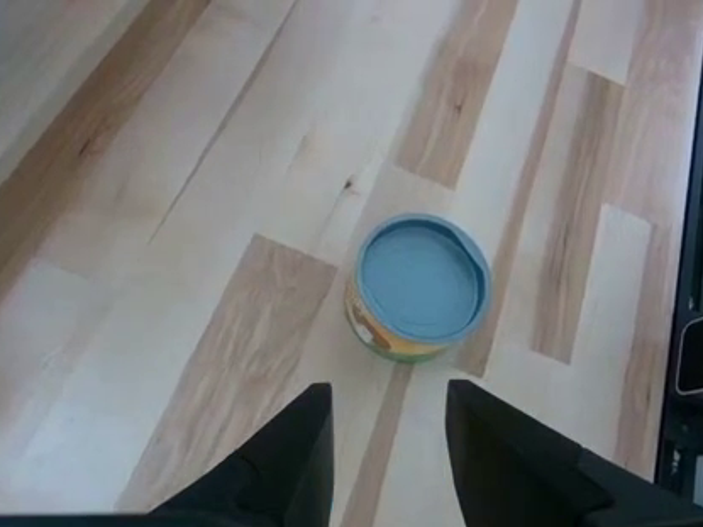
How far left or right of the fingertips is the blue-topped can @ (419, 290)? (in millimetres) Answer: 27 millimetres right
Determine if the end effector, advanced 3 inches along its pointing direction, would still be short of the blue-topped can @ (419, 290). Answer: yes
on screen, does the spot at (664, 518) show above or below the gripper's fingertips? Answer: below
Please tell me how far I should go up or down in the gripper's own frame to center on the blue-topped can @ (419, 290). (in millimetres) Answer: 23 millimetres down
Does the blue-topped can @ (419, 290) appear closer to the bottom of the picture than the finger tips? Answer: no
